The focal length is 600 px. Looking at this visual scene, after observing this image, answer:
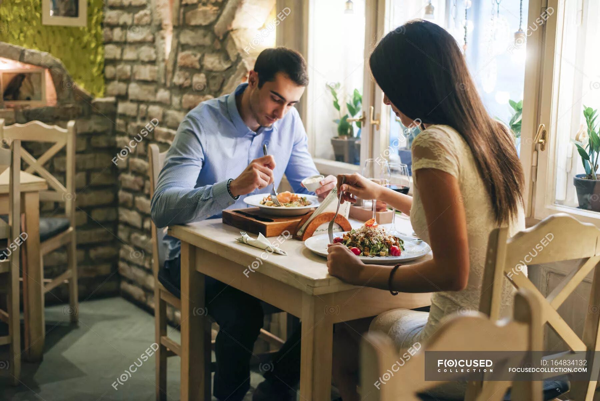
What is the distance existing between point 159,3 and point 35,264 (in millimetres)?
1491

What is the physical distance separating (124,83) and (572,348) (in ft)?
9.88

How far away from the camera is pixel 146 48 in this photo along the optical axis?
3.40 metres

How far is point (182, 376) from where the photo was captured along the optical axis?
212cm

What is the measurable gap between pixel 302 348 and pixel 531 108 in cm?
109

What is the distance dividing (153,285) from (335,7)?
1875 mm

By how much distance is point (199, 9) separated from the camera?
118 inches

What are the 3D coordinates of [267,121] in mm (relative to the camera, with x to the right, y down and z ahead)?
(-121, -293, 2234)

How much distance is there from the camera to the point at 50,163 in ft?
11.7

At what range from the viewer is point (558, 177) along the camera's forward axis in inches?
77.1

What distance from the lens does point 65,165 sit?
360 centimetres

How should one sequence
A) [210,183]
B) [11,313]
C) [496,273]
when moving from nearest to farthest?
[496,273] < [210,183] < [11,313]

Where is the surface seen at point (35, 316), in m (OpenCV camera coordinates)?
(-1.27, 0.56, 2.89)

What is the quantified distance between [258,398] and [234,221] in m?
0.62

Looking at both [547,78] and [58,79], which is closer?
[547,78]

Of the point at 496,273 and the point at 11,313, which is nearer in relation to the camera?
the point at 496,273

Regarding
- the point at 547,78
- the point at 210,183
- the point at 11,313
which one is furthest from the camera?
the point at 11,313

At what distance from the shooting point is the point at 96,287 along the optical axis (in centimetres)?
382

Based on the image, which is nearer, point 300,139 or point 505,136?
point 505,136

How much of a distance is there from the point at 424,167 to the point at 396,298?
48 cm

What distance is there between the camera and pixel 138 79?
3.52 m

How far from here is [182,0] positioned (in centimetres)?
308

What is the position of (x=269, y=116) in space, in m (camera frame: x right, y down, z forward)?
(-0.11, -0.31, 2.22)
